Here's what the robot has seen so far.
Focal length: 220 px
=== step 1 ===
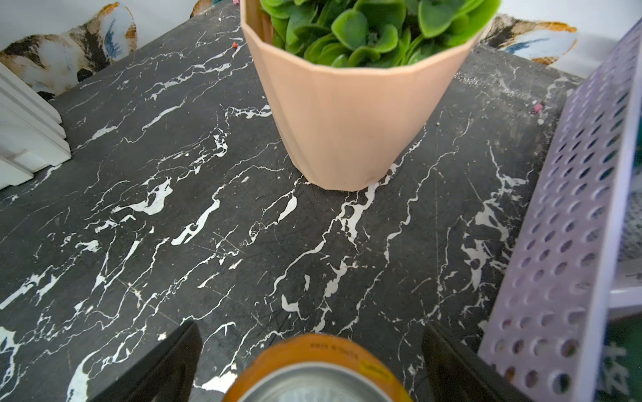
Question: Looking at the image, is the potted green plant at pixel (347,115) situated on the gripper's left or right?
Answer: Right

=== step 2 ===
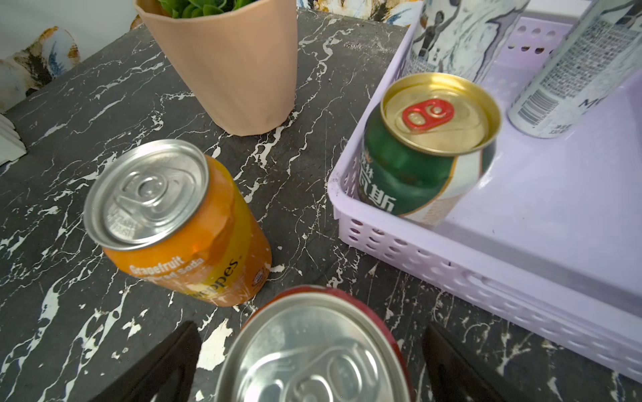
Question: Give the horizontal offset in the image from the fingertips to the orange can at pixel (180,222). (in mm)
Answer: 55 mm left

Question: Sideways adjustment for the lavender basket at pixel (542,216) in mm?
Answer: 208 mm right

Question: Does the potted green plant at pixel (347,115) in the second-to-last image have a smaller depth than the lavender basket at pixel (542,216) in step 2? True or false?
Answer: True

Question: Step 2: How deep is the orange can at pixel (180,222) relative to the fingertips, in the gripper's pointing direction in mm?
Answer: 17 mm

